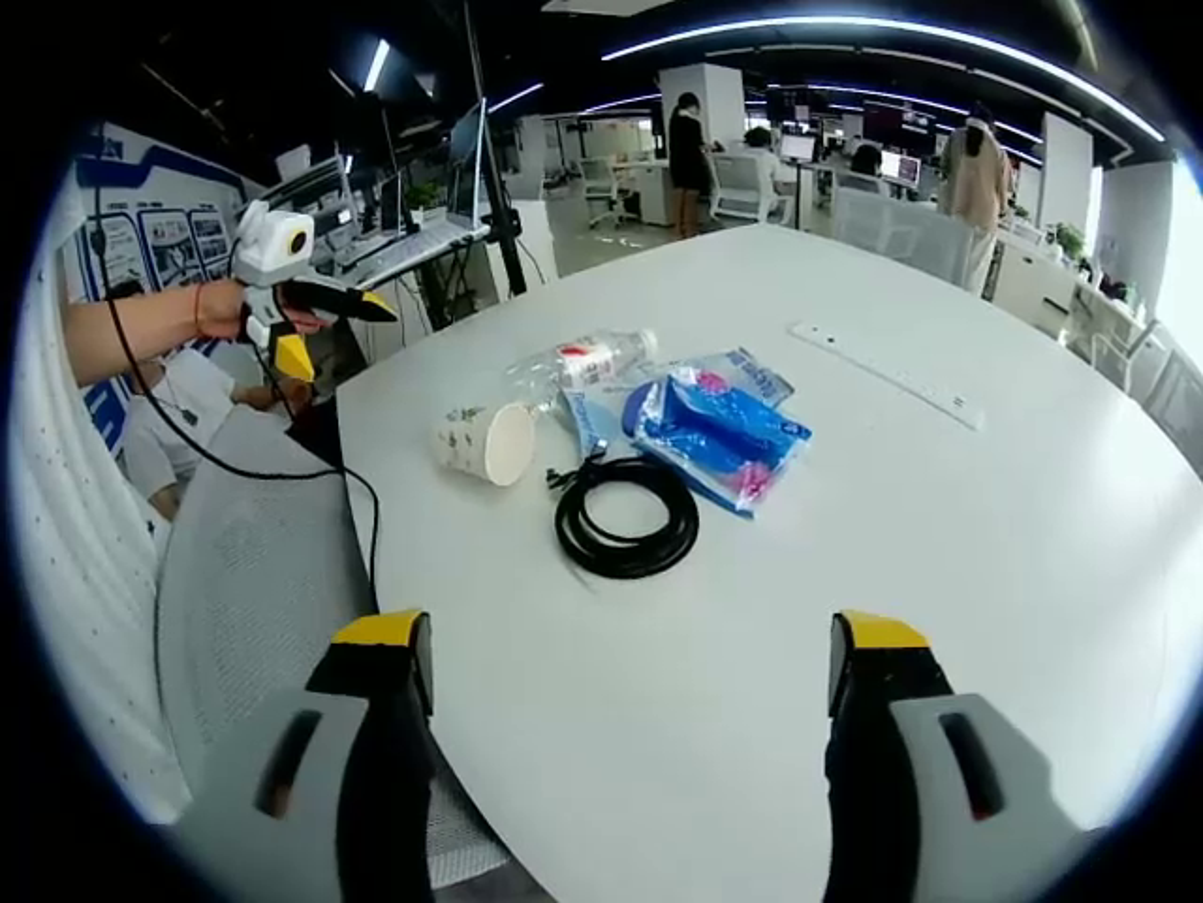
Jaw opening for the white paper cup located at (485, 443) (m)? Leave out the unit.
0.065
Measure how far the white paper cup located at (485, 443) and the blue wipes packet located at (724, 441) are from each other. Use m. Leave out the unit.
0.197
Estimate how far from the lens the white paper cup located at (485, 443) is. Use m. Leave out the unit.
0.313
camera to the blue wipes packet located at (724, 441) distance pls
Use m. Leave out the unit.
0.323
